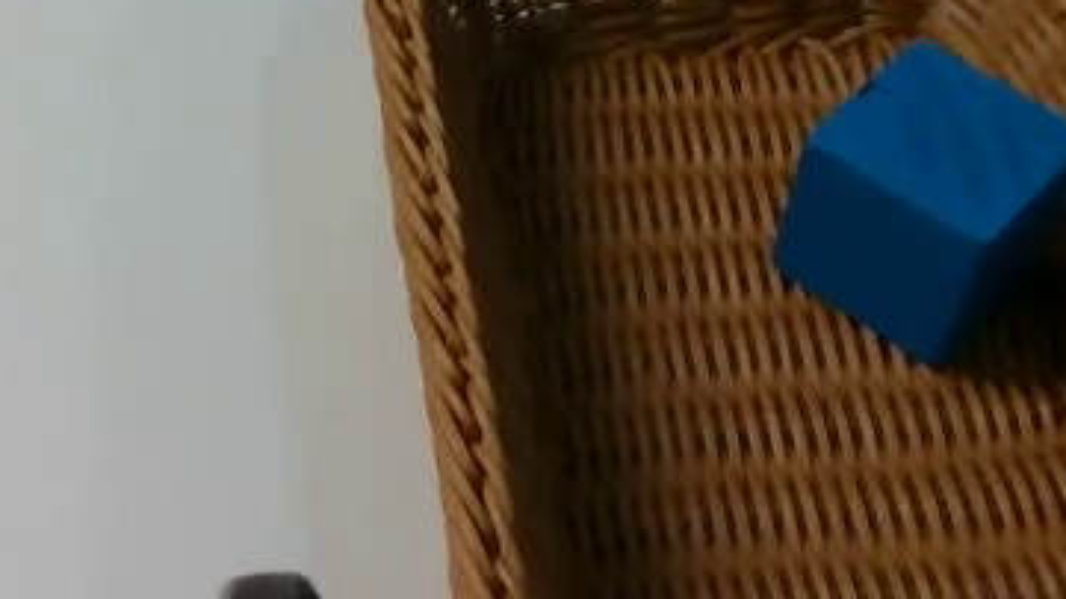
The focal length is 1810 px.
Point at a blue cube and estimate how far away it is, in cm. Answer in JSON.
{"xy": [931, 181], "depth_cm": 43.2}
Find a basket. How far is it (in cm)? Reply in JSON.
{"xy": [807, 591], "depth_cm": 42.4}
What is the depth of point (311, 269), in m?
0.503
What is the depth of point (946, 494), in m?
0.440
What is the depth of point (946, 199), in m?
0.428
